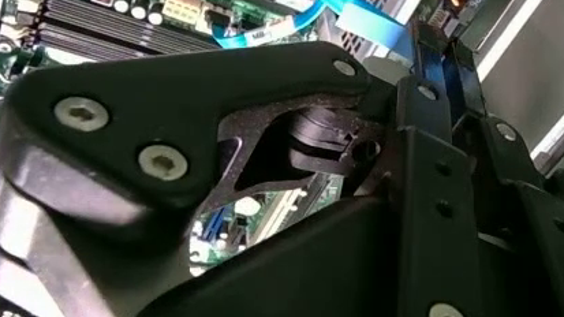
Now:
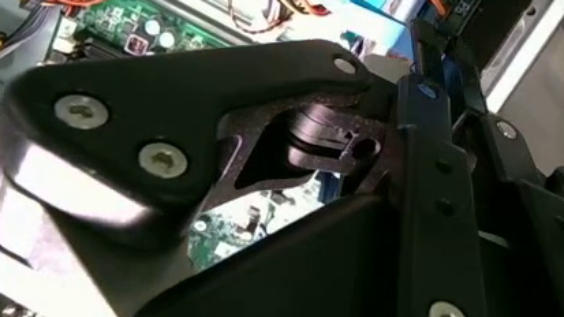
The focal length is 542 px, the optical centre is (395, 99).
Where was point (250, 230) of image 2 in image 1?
hidden
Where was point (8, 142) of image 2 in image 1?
on the gripper
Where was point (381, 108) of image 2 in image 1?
on the gripper
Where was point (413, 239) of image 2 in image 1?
on the gripper
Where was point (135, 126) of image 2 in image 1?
on the gripper
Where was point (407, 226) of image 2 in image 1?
on the gripper
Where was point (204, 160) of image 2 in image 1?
on the gripper
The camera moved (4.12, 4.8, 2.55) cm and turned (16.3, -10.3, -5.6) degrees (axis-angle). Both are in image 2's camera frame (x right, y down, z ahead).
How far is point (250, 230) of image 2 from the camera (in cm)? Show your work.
In image 1: hidden, so can't triangulate
Depth ≈ 34.9 cm
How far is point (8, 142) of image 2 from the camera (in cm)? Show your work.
In image 1: it moves with the camera, so can't triangulate
Depth ≈ 6.6 cm
